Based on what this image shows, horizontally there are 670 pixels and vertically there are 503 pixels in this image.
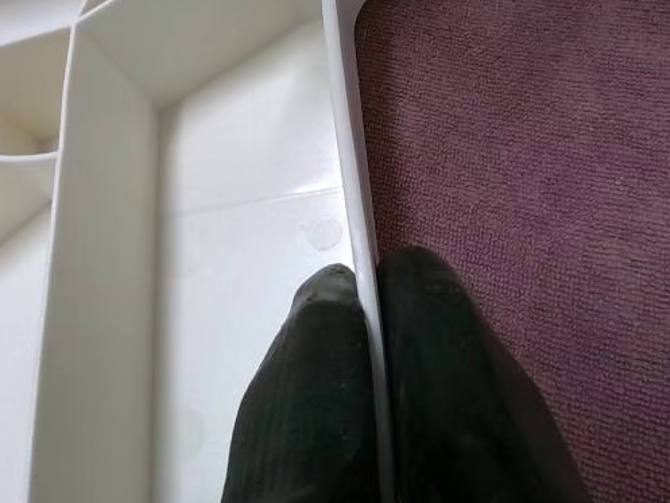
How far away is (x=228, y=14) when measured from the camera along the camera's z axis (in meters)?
0.147

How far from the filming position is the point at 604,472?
0.099 meters

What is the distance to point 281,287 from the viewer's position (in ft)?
0.433

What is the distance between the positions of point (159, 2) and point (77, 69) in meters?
0.027

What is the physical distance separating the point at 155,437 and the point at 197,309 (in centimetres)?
3.2

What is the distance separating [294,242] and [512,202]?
0.173ft

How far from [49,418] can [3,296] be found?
0.076 m

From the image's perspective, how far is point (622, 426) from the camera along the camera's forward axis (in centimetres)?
10.0

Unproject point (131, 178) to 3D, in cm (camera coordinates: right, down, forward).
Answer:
(-5.6, -2.0, 14.6)

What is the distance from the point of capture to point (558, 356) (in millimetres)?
107

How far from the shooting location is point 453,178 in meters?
0.123

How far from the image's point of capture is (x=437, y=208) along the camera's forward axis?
12.2cm

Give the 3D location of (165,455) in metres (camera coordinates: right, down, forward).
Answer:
(-0.039, 0.047, 0.125)

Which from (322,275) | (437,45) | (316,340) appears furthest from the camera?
(437,45)

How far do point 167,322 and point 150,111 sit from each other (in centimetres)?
6.6

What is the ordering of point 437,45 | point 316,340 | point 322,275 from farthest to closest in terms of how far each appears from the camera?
point 437,45
point 322,275
point 316,340

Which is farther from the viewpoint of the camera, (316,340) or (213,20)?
(213,20)

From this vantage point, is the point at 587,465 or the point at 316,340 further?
the point at 587,465

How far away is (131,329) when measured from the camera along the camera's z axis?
0.431 ft

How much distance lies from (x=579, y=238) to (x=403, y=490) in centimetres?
7.2

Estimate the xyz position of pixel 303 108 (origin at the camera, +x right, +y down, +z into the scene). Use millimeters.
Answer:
(-8, -40, 149)

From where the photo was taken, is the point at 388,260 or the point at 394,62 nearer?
the point at 388,260

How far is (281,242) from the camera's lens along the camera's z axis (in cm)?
13.7
